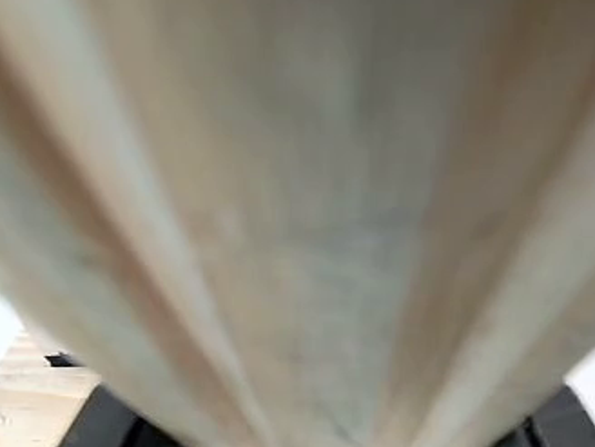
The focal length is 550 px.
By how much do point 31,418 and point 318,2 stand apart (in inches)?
8.80

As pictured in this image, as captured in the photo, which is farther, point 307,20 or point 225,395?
point 225,395

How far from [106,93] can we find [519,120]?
0.094ft

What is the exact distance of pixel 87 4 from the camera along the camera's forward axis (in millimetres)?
38

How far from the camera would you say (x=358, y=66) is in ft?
0.12

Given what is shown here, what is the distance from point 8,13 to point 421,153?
0.095ft

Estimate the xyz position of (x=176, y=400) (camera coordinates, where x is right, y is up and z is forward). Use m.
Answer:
(-0.014, -0.021, 0.063)

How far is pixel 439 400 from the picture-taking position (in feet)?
0.20

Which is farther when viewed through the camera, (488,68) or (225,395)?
(225,395)

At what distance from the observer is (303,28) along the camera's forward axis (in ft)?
0.12

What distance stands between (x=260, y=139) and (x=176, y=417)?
4.0 centimetres

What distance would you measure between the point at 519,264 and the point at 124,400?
1.89 inches

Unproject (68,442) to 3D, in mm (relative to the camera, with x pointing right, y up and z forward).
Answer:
(-27, -26, 63)

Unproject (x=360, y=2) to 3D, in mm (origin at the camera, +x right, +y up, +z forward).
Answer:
(4, 13, 36)

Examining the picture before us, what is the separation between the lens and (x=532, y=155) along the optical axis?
4.0 centimetres

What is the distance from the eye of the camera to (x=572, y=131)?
39mm

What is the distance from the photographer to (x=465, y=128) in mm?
39

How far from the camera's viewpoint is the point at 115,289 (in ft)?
0.17

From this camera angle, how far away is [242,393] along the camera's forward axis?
2.45 inches

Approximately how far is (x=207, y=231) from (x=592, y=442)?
50mm
